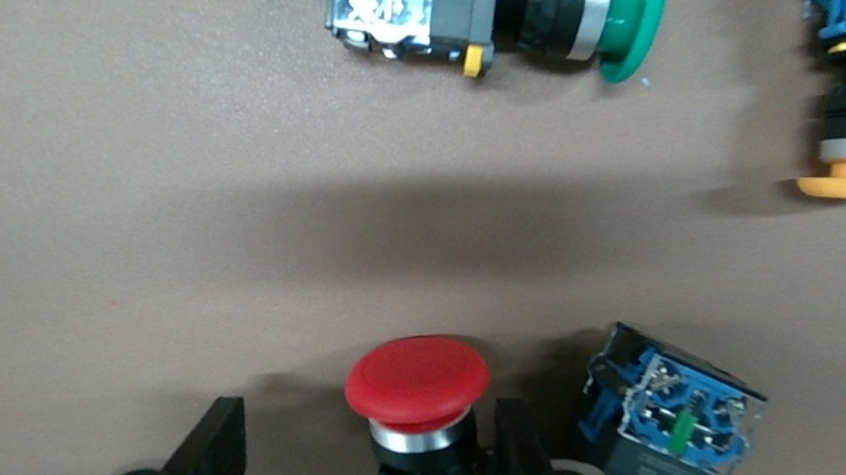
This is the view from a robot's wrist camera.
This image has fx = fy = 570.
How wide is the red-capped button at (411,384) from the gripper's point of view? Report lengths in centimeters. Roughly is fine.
4 cm.

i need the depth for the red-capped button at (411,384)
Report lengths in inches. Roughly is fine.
6 in.

